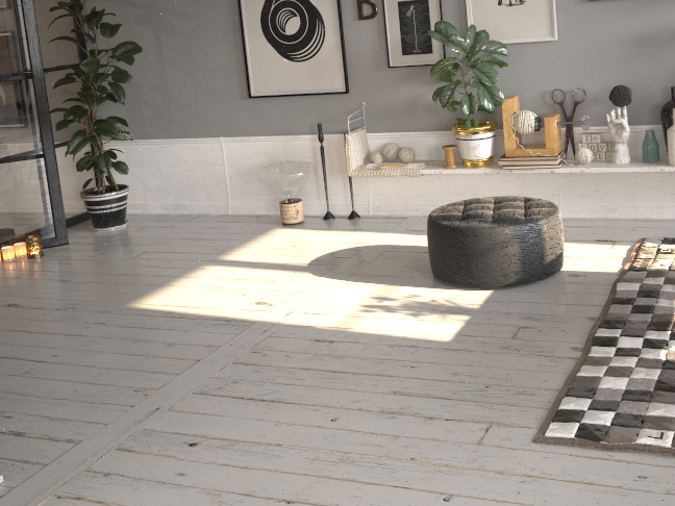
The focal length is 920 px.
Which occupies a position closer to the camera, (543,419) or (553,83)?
(543,419)

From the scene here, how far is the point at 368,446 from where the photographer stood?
130 inches

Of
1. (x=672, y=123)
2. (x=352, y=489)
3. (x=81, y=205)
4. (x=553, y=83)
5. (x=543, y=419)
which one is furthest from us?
(x=81, y=205)

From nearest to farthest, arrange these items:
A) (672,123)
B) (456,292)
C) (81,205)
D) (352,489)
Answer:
(352,489) → (456,292) → (672,123) → (81,205)

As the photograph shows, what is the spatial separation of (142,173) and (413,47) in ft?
8.38

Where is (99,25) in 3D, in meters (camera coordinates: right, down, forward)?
(-1.75, -1.67, 6.71)

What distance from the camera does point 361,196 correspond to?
6.61 m

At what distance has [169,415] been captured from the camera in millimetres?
3723

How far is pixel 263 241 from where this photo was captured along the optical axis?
622 cm

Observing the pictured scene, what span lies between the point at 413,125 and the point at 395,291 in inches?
69.6

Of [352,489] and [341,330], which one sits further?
[341,330]

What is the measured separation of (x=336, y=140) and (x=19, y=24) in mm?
2300

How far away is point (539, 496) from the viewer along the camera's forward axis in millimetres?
2863

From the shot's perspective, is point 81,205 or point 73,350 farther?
point 81,205

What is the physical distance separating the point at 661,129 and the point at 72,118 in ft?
14.5

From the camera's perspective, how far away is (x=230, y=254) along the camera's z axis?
5.97 metres

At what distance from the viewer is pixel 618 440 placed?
3.07 meters

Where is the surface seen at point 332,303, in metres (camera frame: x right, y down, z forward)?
(-0.02, 0.25, 4.81)

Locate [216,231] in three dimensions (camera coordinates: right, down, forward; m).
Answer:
(-0.86, -0.16, 6.62)

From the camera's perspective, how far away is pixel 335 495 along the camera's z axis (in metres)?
3.01

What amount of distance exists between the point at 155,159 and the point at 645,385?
4.82m

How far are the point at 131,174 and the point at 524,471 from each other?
5161 mm

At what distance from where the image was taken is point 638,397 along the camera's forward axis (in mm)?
3354
